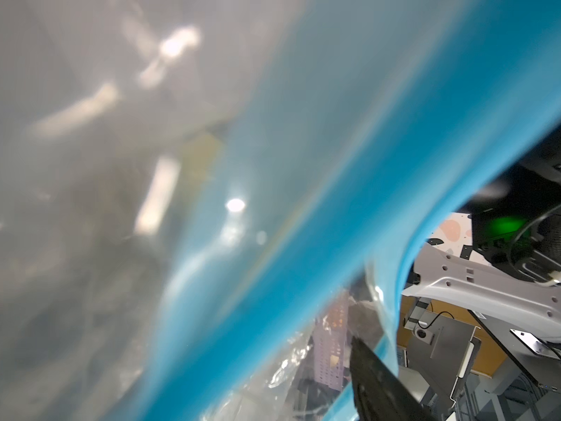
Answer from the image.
camera distance the spot at pixel <430, 267> minus the spot at pixel <531, 271> = 5.7 inches.
the spot at pixel <482, 300> depth estimate = 11.9 inches.
distance from the spot at pixel <532, 306> to the spot at pixel <531, 271> = 7.4 inches.
the spot at pixel <532, 306> distance from viewpoint = 11.5 inches.
